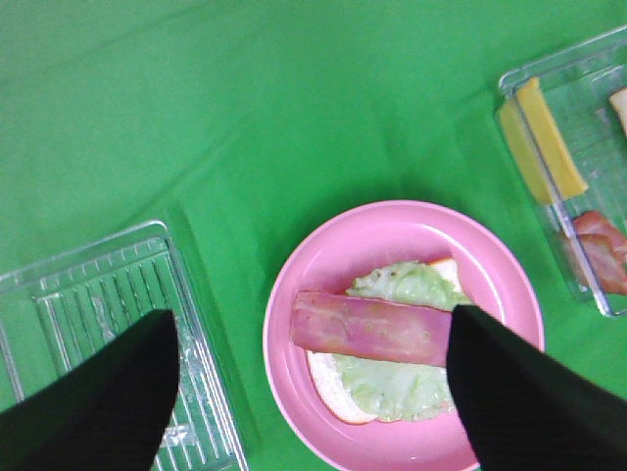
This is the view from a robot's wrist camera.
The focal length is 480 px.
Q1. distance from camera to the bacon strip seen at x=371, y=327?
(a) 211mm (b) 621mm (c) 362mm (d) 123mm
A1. (c)

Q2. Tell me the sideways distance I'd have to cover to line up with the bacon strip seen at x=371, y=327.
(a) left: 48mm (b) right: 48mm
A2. (b)

